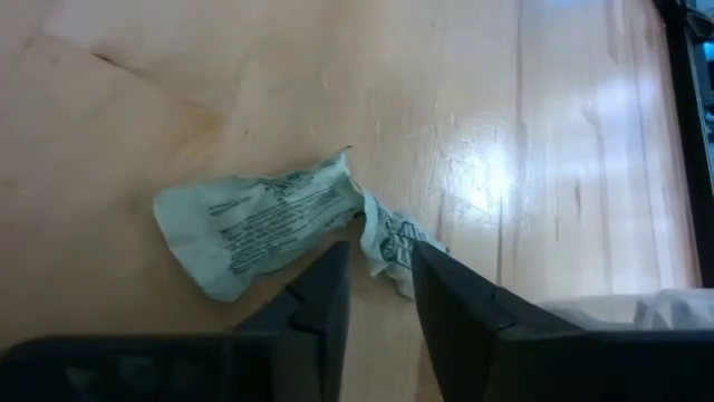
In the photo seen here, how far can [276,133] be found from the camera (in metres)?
0.108

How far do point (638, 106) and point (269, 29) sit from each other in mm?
396

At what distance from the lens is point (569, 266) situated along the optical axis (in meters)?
0.209

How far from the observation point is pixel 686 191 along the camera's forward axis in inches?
16.20

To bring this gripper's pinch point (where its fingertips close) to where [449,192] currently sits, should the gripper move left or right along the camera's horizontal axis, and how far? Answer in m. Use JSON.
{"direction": "right", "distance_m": 0.029}

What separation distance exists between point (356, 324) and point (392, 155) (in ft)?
0.200

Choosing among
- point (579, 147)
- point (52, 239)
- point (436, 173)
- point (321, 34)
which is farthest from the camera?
point (579, 147)

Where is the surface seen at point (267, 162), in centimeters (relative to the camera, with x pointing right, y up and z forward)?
(-2.5, 1.0, 10.5)

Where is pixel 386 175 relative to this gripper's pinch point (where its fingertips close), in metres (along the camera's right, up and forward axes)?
(0.001, 0.027, 0.024)

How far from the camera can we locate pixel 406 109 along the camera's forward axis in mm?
146

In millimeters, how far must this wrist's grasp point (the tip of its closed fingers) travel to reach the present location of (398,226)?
17

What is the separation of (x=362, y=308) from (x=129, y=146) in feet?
0.257

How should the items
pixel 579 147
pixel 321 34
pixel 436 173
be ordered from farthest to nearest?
pixel 579 147 → pixel 436 173 → pixel 321 34

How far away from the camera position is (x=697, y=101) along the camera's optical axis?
43.6 centimetres

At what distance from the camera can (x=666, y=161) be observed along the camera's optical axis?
0.389m

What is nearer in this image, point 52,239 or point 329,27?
point 52,239

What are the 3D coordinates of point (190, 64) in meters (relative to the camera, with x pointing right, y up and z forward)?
(-0.044, 0.036, 0.096)

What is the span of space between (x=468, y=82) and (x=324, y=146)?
97 millimetres

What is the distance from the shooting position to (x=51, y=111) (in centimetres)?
7.6

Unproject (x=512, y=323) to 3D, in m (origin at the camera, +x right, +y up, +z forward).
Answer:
(0.026, -0.021, 0.061)

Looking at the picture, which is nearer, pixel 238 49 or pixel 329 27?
pixel 238 49

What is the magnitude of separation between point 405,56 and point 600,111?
0.223m

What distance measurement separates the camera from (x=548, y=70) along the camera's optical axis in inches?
9.43

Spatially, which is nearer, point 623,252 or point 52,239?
point 52,239

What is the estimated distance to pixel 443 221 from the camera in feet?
0.485

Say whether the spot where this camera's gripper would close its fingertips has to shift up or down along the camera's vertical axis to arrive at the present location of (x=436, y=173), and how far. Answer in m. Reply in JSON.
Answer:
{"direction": "up", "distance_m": 0.029}

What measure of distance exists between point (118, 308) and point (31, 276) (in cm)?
1.7
